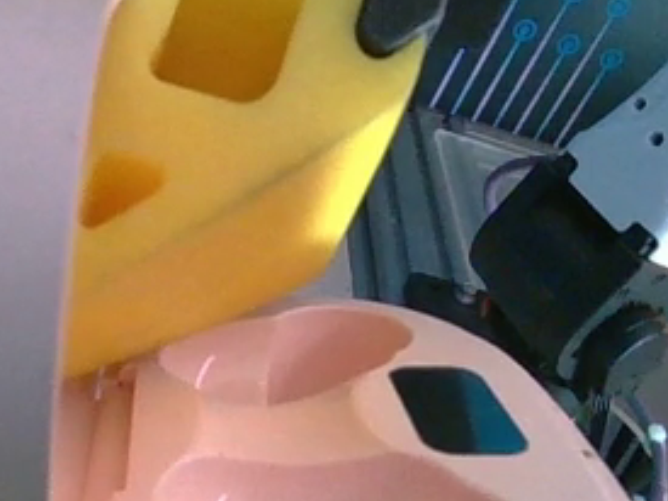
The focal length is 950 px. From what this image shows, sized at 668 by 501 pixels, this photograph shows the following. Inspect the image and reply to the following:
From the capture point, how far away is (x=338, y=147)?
2.78 inches

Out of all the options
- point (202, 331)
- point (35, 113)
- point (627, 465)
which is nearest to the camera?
point (35, 113)

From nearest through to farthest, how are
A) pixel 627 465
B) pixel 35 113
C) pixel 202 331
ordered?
pixel 35 113, pixel 202 331, pixel 627 465

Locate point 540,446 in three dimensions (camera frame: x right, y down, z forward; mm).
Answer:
(15, 14, 74)

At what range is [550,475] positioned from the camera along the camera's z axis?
7.1cm

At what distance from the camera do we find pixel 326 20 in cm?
7.1

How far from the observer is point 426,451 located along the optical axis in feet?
0.236

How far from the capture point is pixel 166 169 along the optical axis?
66mm

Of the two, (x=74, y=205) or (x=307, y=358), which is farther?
(x=307, y=358)

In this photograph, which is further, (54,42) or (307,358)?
(307,358)

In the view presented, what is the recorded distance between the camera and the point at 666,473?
535 millimetres

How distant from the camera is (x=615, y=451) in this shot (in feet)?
1.739

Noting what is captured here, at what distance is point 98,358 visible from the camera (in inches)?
2.92

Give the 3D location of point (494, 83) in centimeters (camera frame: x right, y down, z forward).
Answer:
(12.1, -12.9, 74.2)

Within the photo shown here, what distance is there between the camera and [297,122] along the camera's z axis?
0.070 meters

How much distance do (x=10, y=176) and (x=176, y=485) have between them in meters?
0.026

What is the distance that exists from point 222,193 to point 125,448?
0.020m

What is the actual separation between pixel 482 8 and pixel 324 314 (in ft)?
0.205

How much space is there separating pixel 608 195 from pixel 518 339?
9.2 cm

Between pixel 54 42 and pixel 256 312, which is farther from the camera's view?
pixel 256 312

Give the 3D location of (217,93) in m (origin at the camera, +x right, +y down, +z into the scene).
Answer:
(-0.010, -0.014, 0.081)

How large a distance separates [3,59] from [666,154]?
1.205 ft

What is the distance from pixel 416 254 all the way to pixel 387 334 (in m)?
0.514
